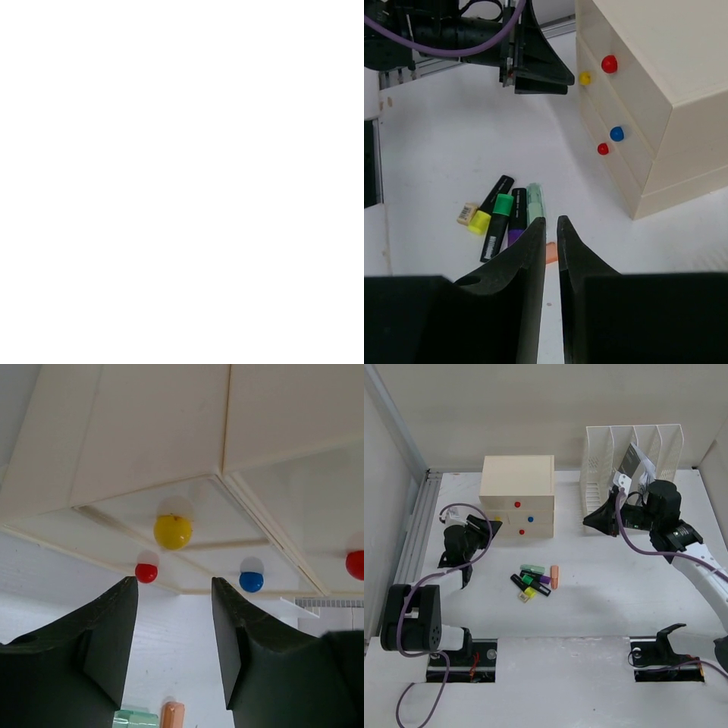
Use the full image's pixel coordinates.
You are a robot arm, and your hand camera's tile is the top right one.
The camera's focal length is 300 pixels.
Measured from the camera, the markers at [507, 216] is 0.451 m away.
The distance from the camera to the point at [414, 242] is 0.465 m.
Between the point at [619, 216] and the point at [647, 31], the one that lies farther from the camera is the point at [619, 216].
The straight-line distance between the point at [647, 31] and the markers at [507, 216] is 0.302 m.
